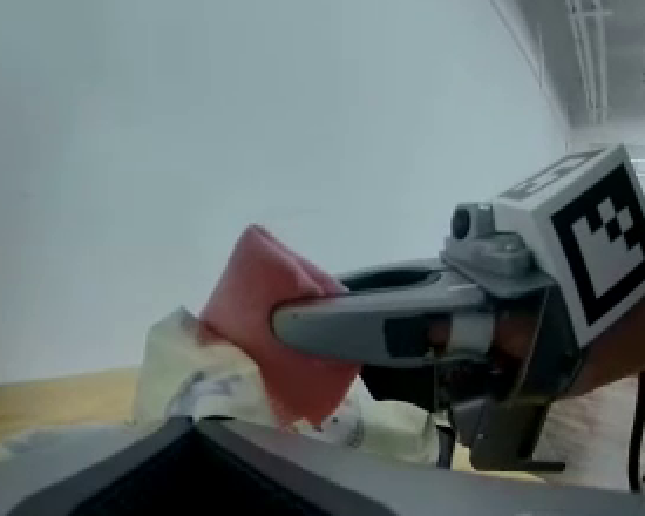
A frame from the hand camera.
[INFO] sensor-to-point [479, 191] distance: 144.7 cm.
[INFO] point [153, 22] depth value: 40.1 cm.
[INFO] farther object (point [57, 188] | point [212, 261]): Point [212, 261].
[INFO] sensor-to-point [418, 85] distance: 97.7 cm.
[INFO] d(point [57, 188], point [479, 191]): 146.6 cm.
